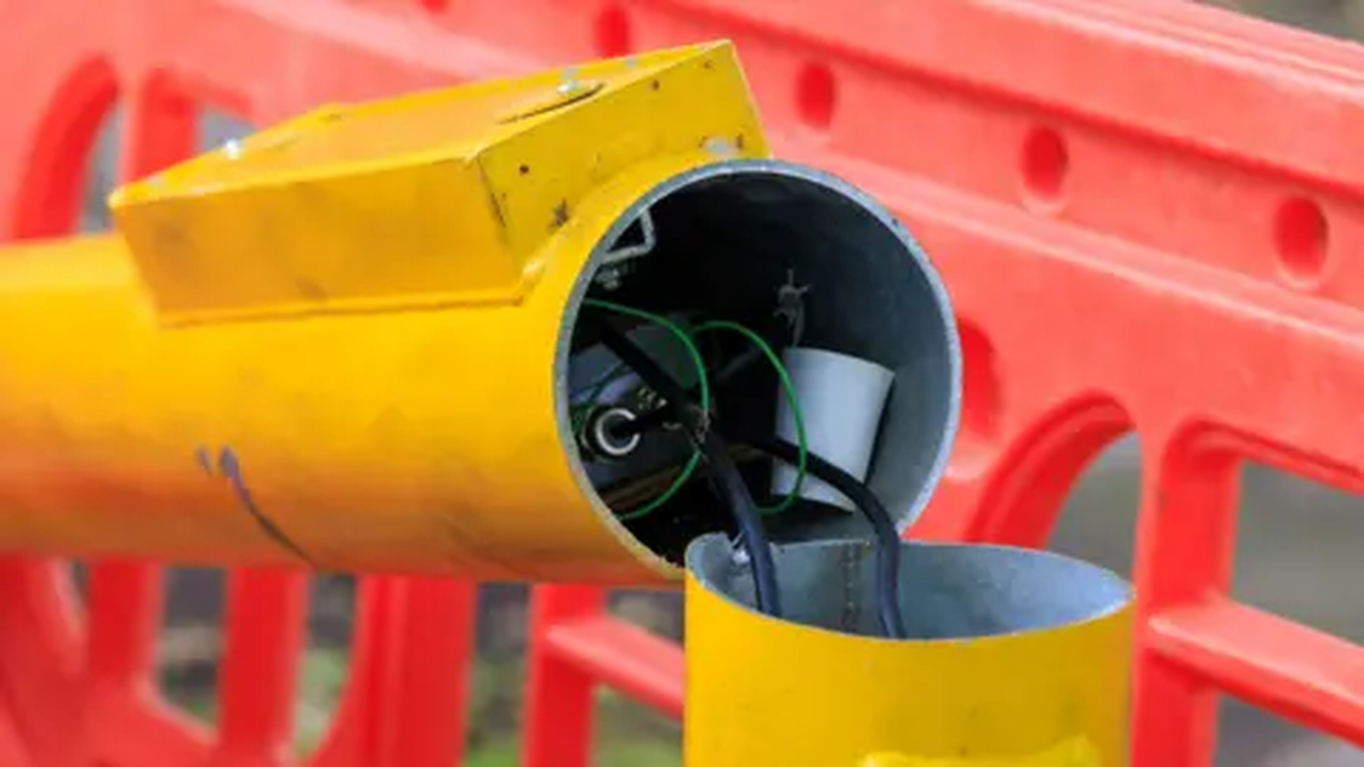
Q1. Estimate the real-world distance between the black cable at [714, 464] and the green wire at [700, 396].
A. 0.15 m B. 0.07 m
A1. B. 0.07 m

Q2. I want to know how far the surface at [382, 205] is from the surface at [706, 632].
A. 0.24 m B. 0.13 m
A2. A. 0.24 m

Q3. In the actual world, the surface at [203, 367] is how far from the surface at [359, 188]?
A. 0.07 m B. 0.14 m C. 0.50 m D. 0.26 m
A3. B. 0.14 m

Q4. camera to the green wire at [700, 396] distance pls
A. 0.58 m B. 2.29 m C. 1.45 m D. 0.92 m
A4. C. 1.45 m

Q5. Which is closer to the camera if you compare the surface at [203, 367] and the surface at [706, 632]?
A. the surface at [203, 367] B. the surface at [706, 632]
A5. B. the surface at [706, 632]

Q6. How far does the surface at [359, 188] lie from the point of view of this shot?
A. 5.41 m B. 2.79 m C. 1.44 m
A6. C. 1.44 m

